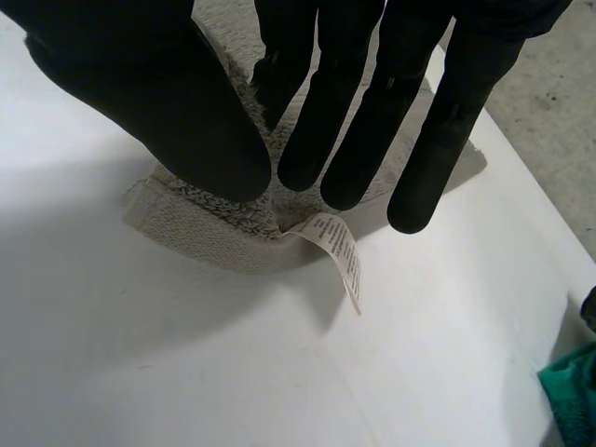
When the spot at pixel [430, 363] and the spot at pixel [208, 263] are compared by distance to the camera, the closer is the spot at pixel [208, 263].
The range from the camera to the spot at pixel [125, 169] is 15.2 cm.
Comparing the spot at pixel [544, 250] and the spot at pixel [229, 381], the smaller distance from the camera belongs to the spot at pixel [229, 381].
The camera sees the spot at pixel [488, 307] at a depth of 26.1 cm.
